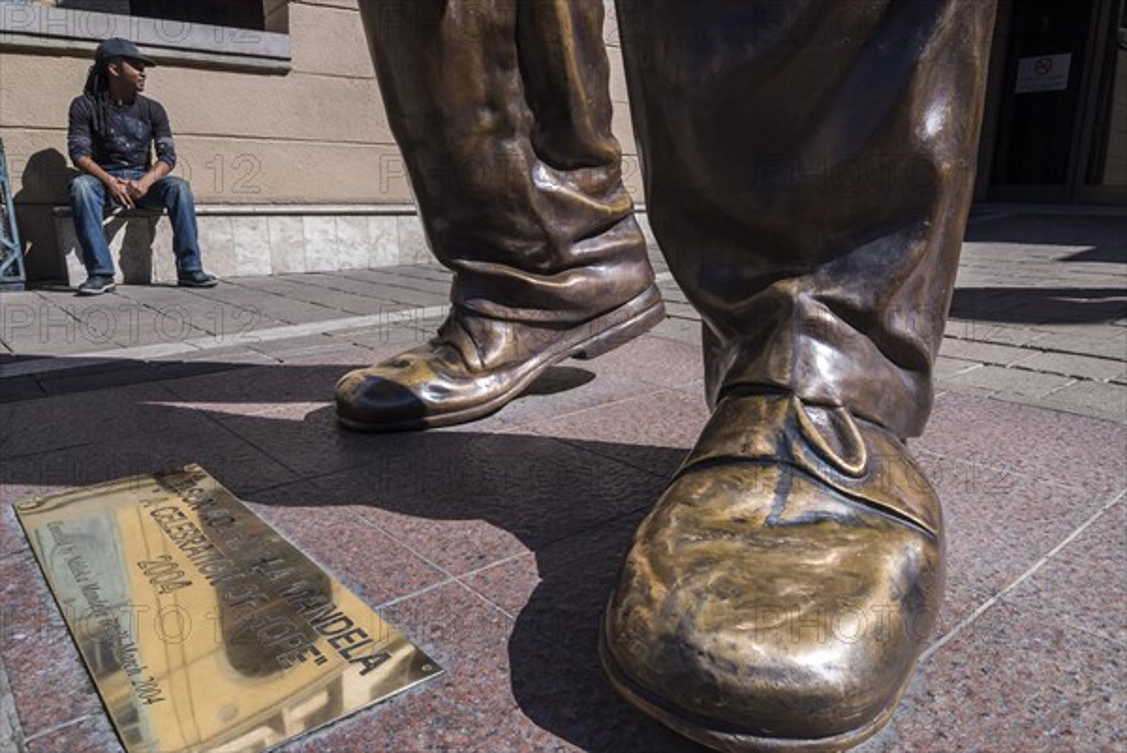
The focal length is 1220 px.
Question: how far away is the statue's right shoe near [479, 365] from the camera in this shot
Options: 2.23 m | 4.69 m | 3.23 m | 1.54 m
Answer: 3.23 m

